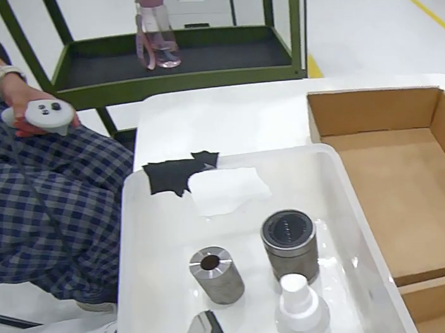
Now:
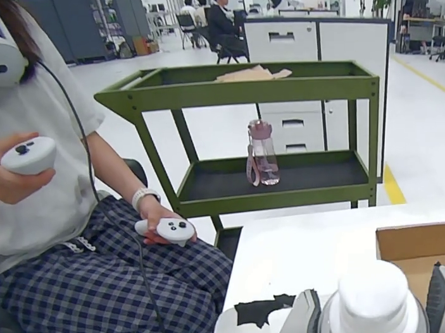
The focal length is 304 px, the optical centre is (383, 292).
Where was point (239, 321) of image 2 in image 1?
[153, 189]
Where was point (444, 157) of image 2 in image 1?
[374, 49]
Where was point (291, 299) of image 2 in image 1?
[213, 157]
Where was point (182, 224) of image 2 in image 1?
[56, 106]
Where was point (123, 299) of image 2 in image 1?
[4, 203]
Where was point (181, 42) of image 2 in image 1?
out of view
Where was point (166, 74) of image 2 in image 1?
out of view
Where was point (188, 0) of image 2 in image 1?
out of view
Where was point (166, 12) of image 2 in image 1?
out of view
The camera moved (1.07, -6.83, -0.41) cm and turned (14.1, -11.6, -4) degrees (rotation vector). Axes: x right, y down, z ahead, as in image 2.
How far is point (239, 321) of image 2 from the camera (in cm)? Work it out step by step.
Same point in image 1: (153, 189)
Lens distortion: too large to triangulate
Depth ≈ 34.2 cm
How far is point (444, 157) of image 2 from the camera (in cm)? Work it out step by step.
Same point in image 1: (374, 49)
Lens distortion: too large to triangulate
Depth ≈ 235.9 cm
